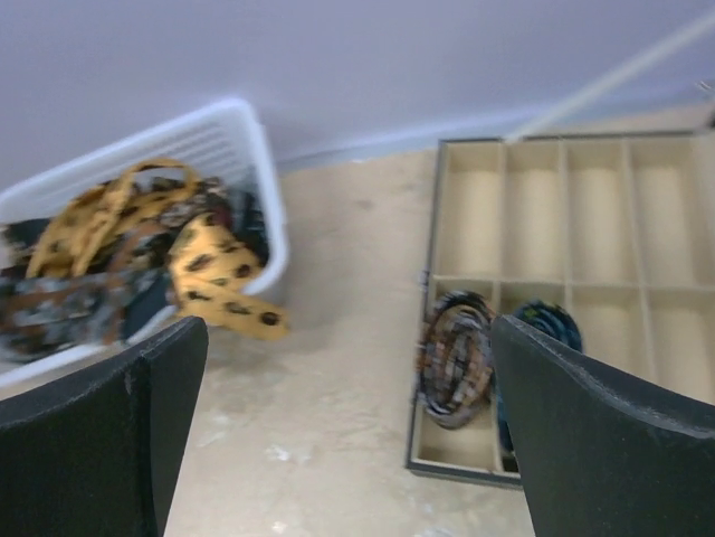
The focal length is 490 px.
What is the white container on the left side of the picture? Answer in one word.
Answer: Basket
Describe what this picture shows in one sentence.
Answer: Two dark gripper fingers reach over a beige surface, with a white basket of patterned cloth on the left and a divided tray holding a couple of rolled or coiled dark items on the right.
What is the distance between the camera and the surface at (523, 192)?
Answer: 49.1 cm
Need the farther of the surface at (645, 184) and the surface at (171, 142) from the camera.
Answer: The surface at (171, 142)
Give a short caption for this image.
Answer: Gripper above basket and divided organizer
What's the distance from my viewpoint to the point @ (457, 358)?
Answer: 40.1 cm
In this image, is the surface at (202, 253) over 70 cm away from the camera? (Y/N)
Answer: N
